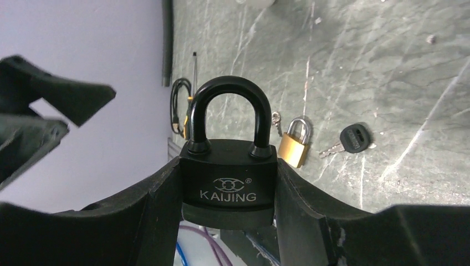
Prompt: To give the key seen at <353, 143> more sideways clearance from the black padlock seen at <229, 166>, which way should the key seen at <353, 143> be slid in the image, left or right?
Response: Right.

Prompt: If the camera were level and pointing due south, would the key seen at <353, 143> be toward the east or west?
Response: West.

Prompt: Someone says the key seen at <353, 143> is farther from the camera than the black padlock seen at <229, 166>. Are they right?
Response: Yes.

